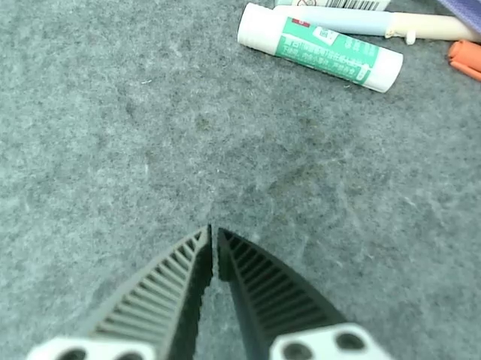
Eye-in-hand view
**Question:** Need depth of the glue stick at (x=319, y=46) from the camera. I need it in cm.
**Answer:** 16.4

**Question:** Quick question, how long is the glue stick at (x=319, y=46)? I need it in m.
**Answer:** 0.081

